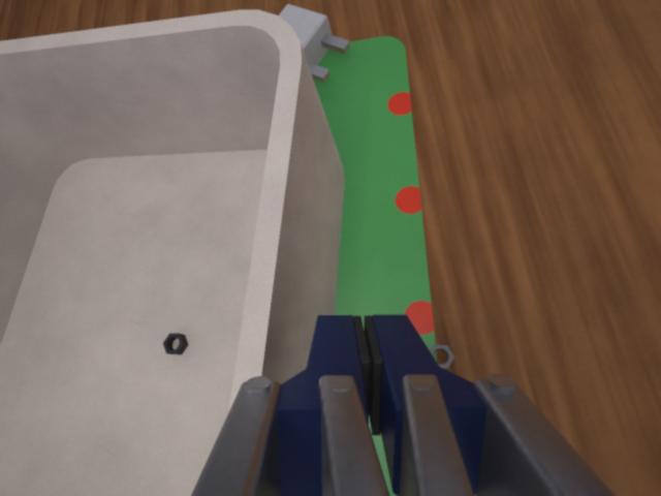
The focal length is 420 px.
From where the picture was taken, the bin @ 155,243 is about 228 millimetres away.
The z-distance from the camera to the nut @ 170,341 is 204 millimetres.
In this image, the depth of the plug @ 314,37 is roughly 236 millimetres.
